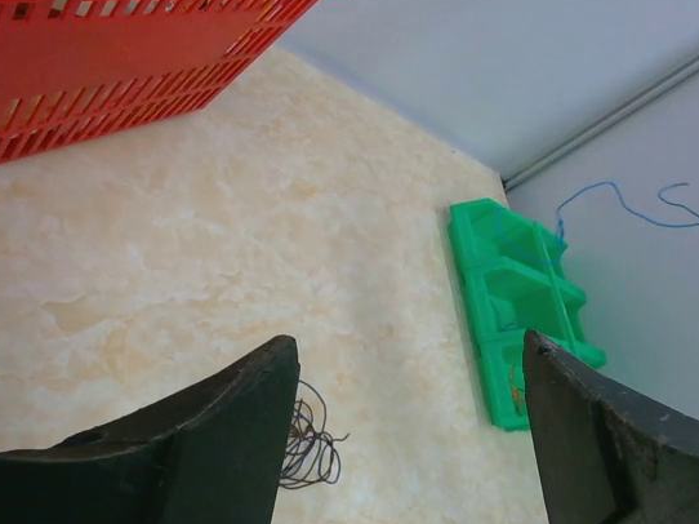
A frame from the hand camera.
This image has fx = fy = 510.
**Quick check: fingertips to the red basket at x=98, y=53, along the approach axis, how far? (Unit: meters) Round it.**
0.24

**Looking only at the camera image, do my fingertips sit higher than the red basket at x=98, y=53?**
no

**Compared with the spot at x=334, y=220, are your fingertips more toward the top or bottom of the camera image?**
bottom

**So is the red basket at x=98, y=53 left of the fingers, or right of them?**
left

